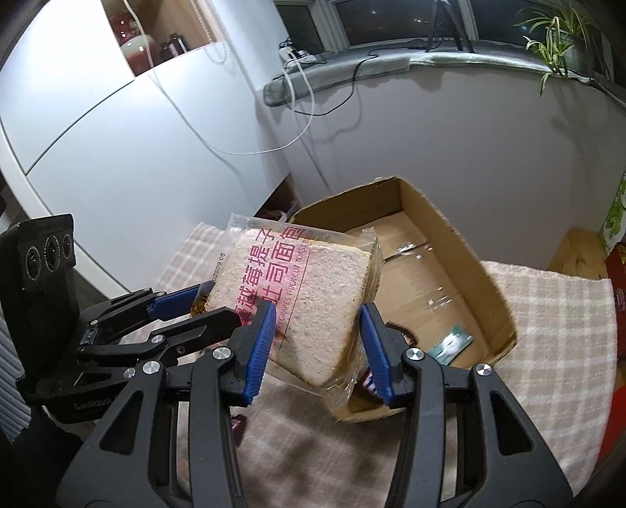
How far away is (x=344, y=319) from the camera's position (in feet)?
0.363

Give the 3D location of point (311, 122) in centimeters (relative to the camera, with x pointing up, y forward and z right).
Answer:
(35.4, 62.5, -0.8)

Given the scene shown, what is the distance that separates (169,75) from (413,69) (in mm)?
552

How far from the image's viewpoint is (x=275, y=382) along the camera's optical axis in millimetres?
236

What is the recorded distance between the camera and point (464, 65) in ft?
1.036

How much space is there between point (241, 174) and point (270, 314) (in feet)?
2.006

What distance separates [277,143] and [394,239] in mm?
585

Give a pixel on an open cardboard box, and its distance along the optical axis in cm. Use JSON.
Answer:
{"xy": [450, 250], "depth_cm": 23.3}

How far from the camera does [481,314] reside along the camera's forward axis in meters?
0.189

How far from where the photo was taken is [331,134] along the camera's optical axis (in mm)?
628

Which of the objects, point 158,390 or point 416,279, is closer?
point 158,390

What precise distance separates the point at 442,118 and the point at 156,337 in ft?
2.017

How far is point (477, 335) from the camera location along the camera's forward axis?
0.189 meters

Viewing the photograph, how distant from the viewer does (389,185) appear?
12.21 inches

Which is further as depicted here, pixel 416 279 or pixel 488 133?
pixel 488 133

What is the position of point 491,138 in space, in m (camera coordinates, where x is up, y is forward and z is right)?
(0.252, 0.407, 0.412)

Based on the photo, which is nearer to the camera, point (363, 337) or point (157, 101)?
point (363, 337)

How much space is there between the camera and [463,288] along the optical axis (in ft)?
0.717

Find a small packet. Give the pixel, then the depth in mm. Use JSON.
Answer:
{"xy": [450, 344], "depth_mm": 190}
